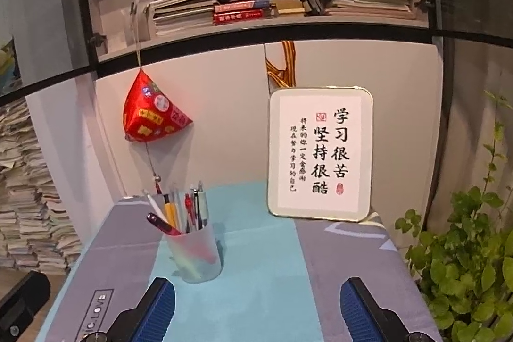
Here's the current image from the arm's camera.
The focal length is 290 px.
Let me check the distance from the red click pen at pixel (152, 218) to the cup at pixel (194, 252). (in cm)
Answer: Straight line: 7.6 centimeters.
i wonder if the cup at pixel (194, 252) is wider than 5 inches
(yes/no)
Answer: no
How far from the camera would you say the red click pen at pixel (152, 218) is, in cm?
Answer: Estimated at 37.1 centimeters.
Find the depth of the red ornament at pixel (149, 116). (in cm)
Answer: Depth: 66.5 centimeters.
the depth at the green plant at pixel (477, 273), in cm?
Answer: The depth is 50.9 centimeters.
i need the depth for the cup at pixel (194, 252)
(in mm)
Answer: Looks like 398 millimeters.
